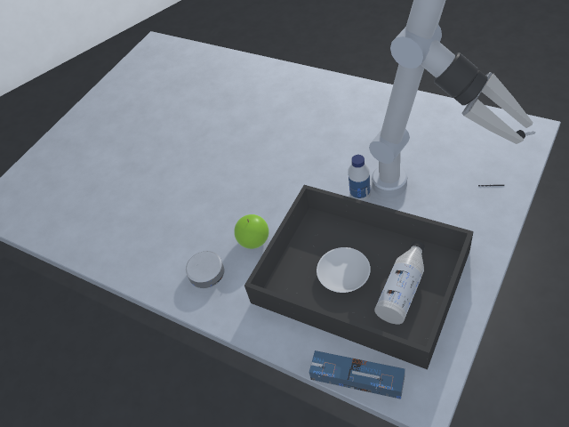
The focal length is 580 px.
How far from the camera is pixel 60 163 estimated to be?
167.0 centimetres

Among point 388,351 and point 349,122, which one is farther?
point 349,122

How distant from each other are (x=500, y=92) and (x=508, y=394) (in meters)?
1.12

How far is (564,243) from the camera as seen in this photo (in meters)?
2.12

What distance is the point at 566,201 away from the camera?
2233mm

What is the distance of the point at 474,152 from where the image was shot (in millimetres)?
1471

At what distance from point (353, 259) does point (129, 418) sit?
1.09 m

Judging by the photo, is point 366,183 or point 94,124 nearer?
point 366,183

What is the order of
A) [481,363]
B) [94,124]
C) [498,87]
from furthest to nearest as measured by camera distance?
[481,363] → [94,124] → [498,87]

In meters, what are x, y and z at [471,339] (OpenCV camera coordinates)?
(0.375, 0.252, 1.165)

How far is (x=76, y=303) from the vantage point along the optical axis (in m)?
2.26

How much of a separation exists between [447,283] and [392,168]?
0.969 ft

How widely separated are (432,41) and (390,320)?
1.818 feet

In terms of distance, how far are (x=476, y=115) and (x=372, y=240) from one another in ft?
1.34

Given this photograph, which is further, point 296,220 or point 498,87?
point 296,220

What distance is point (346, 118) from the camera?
1.62m

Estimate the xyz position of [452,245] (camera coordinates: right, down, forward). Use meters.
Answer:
(0.371, 0.070, 1.288)

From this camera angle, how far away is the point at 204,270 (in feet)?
4.33

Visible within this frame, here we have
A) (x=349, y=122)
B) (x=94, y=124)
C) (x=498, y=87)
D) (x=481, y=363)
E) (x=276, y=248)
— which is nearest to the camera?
(x=498, y=87)

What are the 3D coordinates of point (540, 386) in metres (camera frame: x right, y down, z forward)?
(0.800, 0.539, 1.815)

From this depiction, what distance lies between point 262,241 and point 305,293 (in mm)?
160

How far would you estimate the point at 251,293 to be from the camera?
1246 mm

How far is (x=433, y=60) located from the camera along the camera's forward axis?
1034 mm
